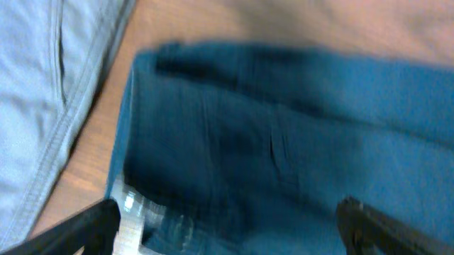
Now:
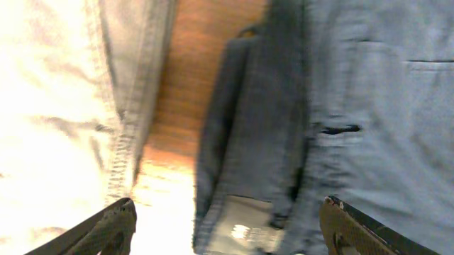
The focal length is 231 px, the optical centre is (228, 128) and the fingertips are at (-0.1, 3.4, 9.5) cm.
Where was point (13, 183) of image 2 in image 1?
out of view
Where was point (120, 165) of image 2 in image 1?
[58, 138]
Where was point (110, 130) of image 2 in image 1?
[53, 110]
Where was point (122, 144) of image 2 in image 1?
[62, 122]
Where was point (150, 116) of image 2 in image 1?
[87, 103]
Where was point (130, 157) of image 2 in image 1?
[67, 133]
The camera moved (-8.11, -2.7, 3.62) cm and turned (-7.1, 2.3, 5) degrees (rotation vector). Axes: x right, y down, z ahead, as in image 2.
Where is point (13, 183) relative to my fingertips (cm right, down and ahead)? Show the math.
Same point in image 1: out of view, so can't triangulate
Estimated depth ≈ 14.0 cm
Right of the camera ≈ -13.2 cm
Down from the camera ≈ 3.4 cm
From the fingertips = (right, down, depth) - fingertips = (-13.2, 3.4, 14.0) - (-0.1, 3.4, 9.5) = (-13.1, 0.0, 4.5) cm
Between the fingers? no
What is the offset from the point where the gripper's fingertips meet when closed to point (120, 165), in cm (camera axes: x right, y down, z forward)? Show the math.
Same point in image 1: (58, 138)
Lens distortion: small
Without the rotation = (58, 138) rotated by (7.1, -2.3, -5) degrees = (44, 125)
Parallax in x = 44 - 120 = -76 px
Pixels from centre = 44 - 228 = -184 px
Depth = (focal length · move right - pixels from centre · move ahead) / parallax = (231 · (-8.11) - (-184) · 3.62) / (-76) = (-1873.41 - (-666.08)) / (-76) = -1207.33 / (-76) = 15.9 cm
Right of the camera = (x - centre x) · depth / focal length = (120 - 228) · 15.9 / 231 = -7.4 cm
Down from the camera = (y - centre y) · depth / focal length = (165 - 128) · 15.9 / 231 = 2.5 cm
From the fingertips = (right, down, depth) - fingertips = (-7.4, 2.5, 15.9) - (-0.1, 3.4, 9.5) = (-7.3, -0.9, 6.4) cm
Between the fingers? no
